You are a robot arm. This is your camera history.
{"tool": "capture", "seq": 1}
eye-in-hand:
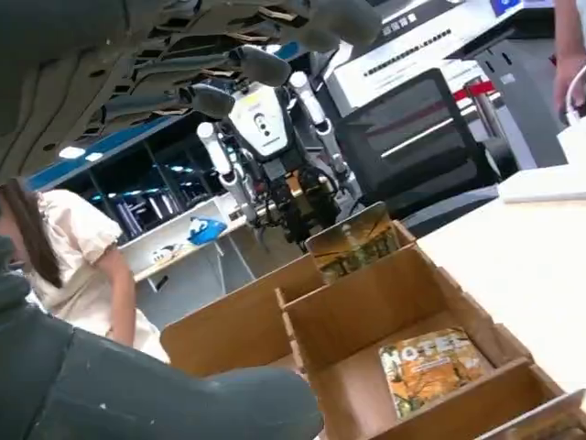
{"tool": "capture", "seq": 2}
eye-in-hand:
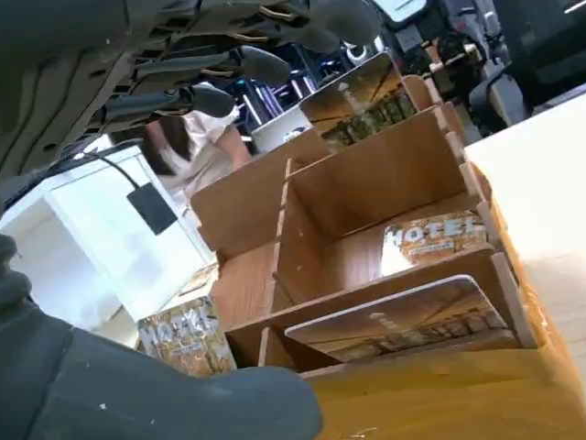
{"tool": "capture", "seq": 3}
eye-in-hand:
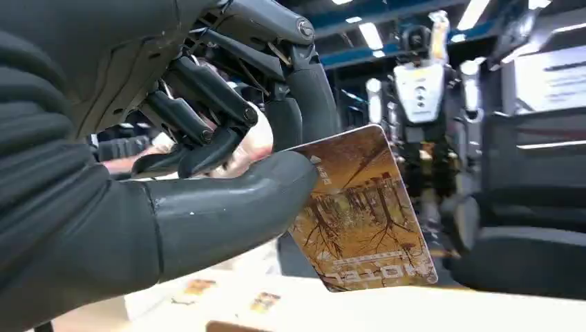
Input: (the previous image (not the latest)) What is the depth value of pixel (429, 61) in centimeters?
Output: 238.2 centimetres
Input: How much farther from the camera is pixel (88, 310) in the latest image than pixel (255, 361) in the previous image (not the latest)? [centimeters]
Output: 36.8 centimetres
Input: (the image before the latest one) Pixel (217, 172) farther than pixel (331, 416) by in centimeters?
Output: 105.9 centimetres
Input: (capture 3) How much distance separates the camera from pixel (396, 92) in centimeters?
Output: 230.0 centimetres
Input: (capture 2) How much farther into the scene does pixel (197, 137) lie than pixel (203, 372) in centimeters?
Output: 97.8 centimetres
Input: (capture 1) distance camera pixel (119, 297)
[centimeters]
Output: 108.1 centimetres
